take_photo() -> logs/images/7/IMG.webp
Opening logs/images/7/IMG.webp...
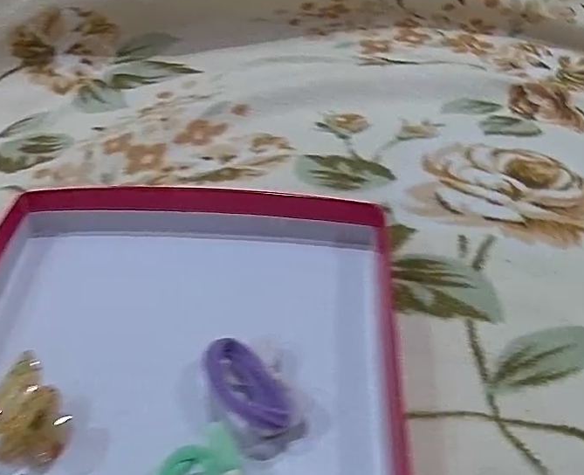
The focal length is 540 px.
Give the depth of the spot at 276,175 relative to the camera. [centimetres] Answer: approximately 35.4 cm
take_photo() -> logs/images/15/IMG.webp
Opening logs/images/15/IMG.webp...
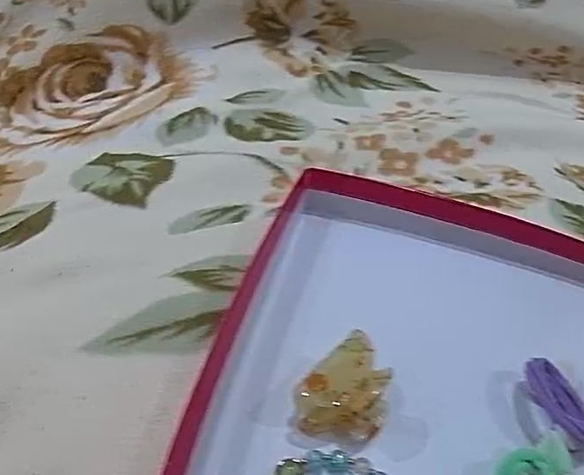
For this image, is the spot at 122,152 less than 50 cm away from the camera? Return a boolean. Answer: true
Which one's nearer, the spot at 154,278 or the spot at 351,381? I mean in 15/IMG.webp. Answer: the spot at 351,381
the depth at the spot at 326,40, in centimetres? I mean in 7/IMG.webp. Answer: approximately 50.0 cm
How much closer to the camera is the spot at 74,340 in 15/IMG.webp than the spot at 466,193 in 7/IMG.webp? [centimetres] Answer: 8.8 cm
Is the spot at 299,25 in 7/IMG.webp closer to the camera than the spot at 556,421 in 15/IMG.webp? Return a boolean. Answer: false
